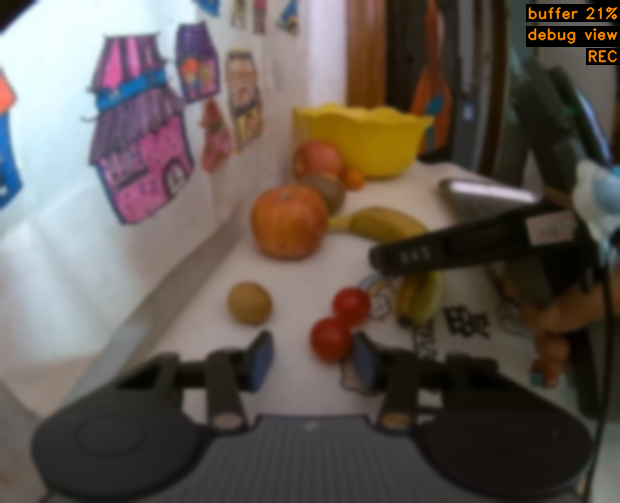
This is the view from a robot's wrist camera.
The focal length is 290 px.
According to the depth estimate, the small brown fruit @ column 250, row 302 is 17.4 centimetres from the camera.
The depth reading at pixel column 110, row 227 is 12.0 centimetres.
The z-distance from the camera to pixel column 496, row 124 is 175.8 centimetres.
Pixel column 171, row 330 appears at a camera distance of 17.6 centimetres.
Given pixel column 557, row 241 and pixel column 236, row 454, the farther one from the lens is pixel column 557, row 241.
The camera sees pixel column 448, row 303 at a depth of 20.0 centimetres.
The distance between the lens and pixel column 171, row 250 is 16.8 centimetres.
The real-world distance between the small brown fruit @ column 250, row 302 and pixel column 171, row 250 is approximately 6.1 centimetres.
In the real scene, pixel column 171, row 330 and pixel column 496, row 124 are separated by 253.3 centimetres, point to point.
